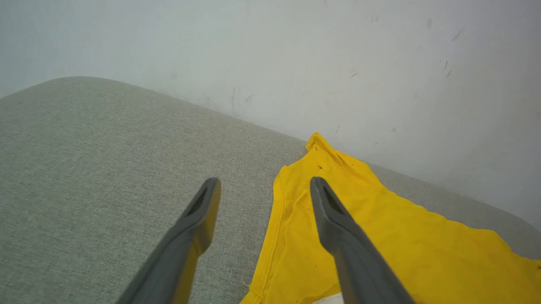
camera-to-point (218, 74) distance - 51.6 centimeters
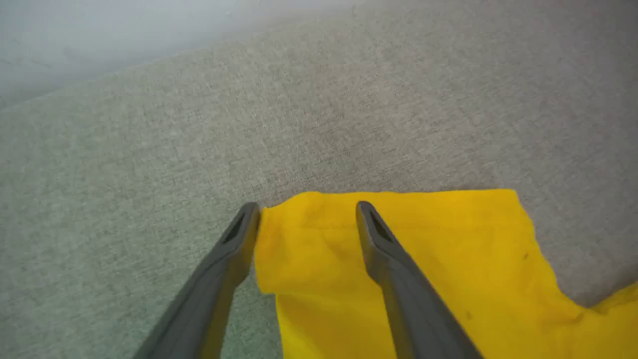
camera-to-point (485, 245) distance - 11.8 centimeters
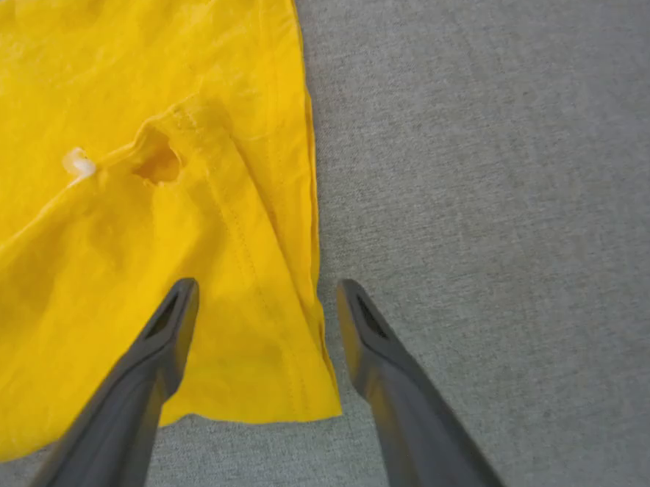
camera-to-point (492, 232) distance - 15.4 centimeters
